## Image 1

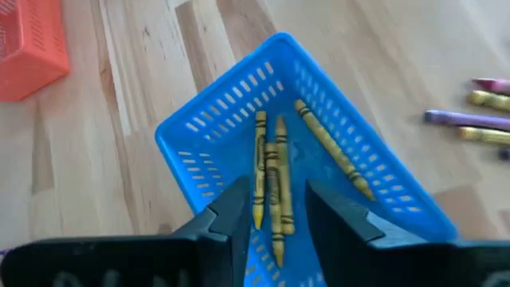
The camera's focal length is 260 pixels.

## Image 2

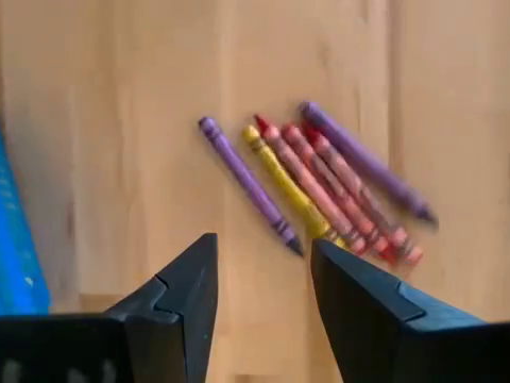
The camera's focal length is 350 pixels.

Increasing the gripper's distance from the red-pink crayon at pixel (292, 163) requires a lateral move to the left.
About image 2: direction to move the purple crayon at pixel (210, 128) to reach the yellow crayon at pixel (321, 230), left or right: right
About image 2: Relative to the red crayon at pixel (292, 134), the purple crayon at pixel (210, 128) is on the left in the image.
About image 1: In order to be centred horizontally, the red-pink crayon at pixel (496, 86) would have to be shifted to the left.
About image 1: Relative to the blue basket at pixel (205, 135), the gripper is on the right.
